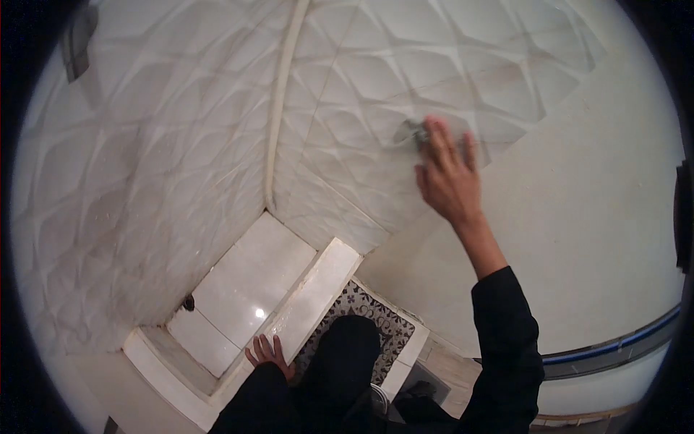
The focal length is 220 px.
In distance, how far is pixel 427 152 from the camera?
1.031 feet

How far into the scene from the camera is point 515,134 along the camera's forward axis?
0.773 feet

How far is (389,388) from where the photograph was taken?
2.285 feet

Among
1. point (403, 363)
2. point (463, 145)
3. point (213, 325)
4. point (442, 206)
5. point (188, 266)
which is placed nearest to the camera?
point (463, 145)

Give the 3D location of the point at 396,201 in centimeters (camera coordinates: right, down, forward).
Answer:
(9.7, -3.1, 47.0)

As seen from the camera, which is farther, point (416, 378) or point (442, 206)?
point (416, 378)

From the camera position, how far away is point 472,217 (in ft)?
1.001

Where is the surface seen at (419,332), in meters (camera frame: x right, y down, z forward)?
(0.303, 0.508, 0.850)

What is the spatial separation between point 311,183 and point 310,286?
0.932 ft

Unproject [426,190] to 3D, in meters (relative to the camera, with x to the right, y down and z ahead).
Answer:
(0.123, -0.043, 0.344)

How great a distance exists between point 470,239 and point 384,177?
0.210m

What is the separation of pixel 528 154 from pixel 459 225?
0.161 meters

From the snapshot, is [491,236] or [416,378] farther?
[416,378]

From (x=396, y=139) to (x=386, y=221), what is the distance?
9.29 inches

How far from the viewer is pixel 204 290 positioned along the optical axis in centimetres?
64.6

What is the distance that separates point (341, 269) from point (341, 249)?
0.214 ft

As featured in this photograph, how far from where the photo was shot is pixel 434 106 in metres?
0.281

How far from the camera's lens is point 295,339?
1.697ft

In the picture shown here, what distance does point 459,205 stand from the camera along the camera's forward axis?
308 millimetres

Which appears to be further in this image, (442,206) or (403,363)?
(403,363)

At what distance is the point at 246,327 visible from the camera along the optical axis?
2.094 ft

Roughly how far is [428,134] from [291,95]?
28.6 cm

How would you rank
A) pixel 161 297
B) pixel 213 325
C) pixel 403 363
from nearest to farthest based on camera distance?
pixel 161 297
pixel 213 325
pixel 403 363
